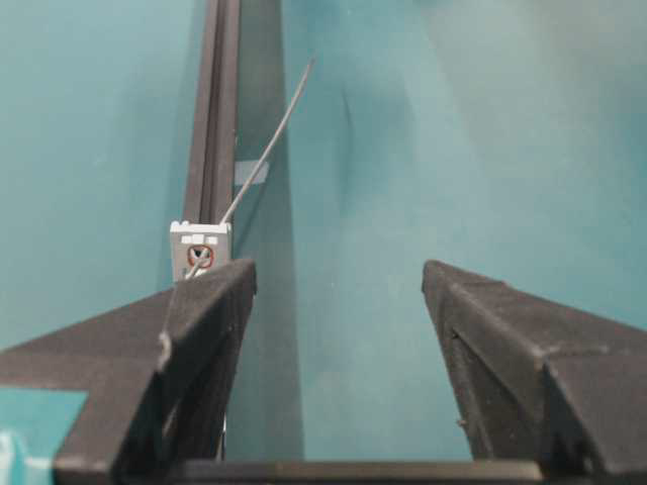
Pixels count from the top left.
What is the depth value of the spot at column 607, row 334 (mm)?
90 mm

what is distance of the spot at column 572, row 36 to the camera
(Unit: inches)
18.0 in

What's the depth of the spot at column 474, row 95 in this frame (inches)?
15.7 in

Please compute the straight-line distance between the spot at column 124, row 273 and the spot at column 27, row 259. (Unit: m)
0.042 m

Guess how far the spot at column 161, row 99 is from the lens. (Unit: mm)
364 mm

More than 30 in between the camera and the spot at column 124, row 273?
No

